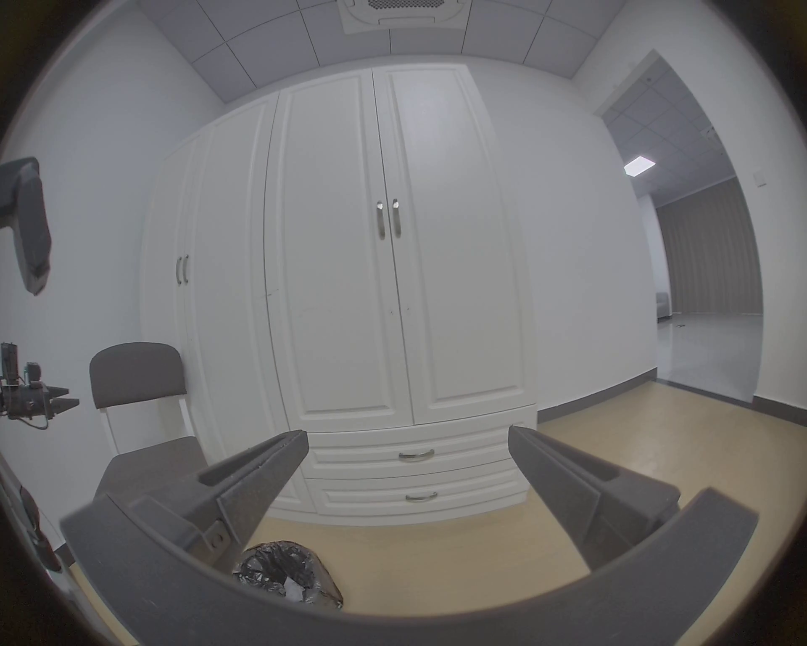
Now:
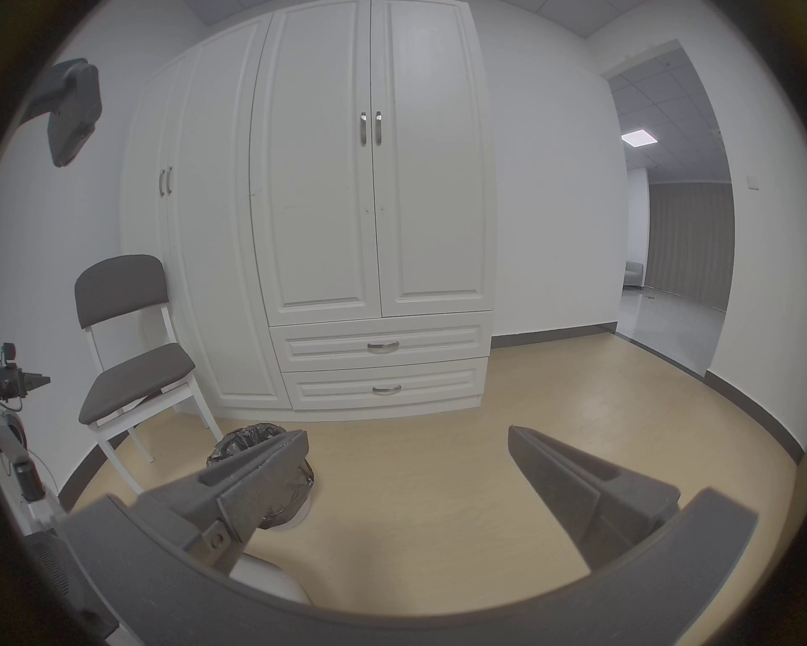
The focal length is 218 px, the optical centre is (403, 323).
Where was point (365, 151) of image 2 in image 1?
[385, 245]
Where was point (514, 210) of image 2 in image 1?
[539, 276]
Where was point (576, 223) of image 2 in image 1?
[602, 277]
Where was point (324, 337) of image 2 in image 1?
[350, 446]
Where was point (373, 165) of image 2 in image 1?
[393, 260]
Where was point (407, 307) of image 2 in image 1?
[442, 413]
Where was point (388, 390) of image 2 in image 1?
[423, 497]
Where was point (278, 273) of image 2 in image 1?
[299, 379]
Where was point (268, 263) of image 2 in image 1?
[288, 368]
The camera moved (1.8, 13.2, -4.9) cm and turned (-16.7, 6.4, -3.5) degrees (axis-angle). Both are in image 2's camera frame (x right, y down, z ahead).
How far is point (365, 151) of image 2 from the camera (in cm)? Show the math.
Same point in image 1: (385, 245)
Lens distortion: too large to triangulate
Depth by eye ≈ 53.6 cm
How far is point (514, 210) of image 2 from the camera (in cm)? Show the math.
Same point in image 1: (539, 276)
Lens distortion: too large to triangulate
Depth by eye ≈ 111.6 cm
